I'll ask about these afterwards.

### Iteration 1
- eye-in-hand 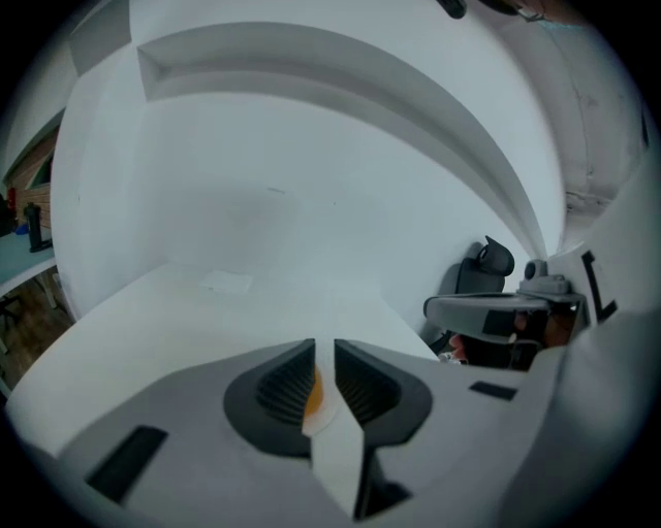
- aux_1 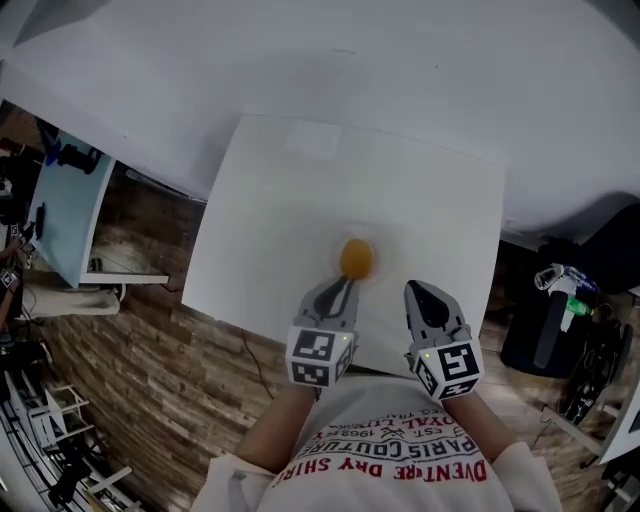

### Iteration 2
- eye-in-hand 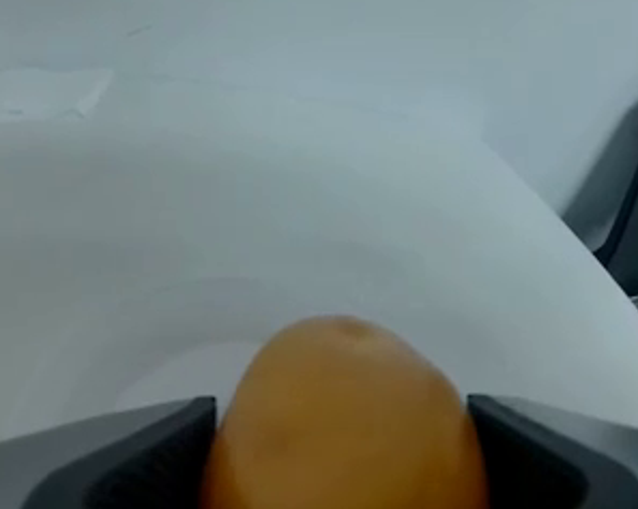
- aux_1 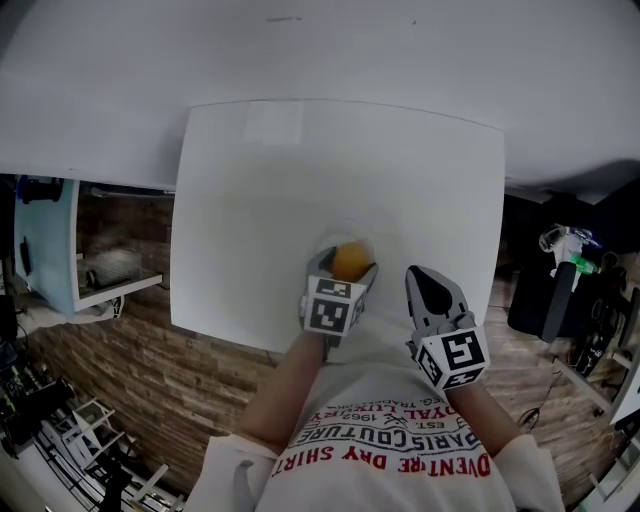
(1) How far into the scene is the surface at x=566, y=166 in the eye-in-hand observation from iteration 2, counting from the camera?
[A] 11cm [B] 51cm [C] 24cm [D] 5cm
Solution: [B]
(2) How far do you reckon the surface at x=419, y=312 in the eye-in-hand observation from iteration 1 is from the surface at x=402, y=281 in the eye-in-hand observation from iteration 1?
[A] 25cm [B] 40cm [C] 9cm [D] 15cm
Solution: [A]
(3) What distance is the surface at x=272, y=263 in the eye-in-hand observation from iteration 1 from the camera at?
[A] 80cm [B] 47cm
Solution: [B]
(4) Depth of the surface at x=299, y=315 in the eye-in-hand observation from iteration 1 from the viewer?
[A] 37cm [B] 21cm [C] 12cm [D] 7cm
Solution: [A]
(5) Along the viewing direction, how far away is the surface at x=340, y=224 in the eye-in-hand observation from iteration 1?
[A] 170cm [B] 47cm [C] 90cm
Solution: [B]
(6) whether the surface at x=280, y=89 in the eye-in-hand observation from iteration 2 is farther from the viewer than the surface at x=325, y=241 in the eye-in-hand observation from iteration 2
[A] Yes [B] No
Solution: [A]
